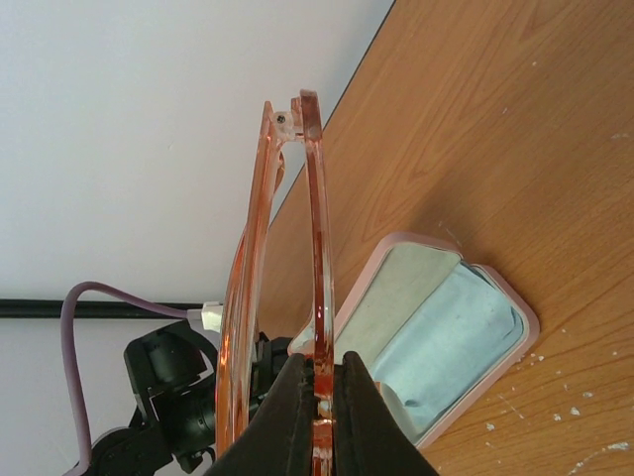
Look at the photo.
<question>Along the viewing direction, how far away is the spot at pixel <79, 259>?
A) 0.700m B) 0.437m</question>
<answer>A)</answer>
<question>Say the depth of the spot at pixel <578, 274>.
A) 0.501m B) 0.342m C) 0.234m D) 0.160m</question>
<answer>C)</answer>
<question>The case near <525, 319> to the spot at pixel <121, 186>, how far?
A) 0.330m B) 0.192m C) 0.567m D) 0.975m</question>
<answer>C)</answer>
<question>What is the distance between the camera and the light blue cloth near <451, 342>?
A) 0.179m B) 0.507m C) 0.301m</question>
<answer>C)</answer>
